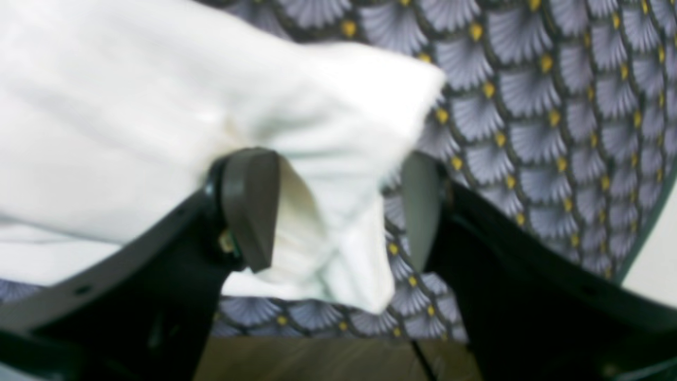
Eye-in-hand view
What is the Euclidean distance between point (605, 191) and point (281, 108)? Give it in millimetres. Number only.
205
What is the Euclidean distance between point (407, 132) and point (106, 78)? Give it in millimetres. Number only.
100
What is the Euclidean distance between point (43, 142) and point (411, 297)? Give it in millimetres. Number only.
190
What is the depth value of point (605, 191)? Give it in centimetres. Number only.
18.0
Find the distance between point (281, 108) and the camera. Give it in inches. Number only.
3.9
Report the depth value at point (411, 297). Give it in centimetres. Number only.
18.6
